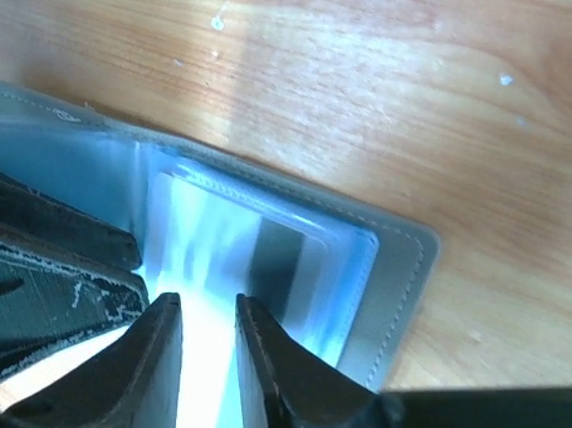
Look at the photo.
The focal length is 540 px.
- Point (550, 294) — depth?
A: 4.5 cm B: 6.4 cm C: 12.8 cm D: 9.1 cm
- C
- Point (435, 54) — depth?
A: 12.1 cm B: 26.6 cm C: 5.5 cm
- A
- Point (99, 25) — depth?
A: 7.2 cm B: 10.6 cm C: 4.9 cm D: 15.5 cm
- D
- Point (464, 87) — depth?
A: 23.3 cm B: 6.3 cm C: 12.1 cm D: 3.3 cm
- C
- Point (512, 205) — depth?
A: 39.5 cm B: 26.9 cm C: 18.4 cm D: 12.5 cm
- D
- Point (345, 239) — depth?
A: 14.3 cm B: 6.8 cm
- A
